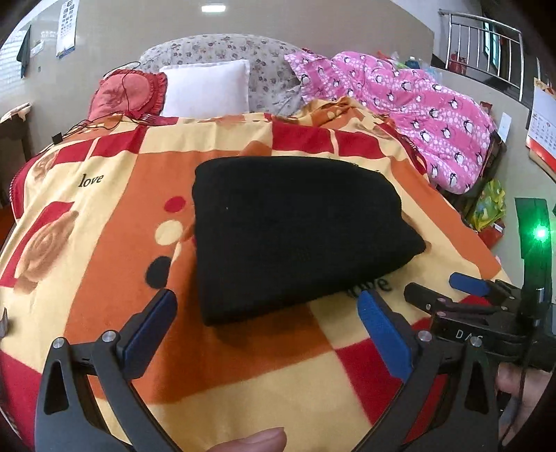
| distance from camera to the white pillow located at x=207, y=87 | 69.3 centimeters |
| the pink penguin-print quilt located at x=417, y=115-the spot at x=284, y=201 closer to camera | the spot at x=284, y=201 |
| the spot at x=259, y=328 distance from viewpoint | 13.8 centimeters |
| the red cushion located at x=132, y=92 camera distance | 62.3 centimeters |
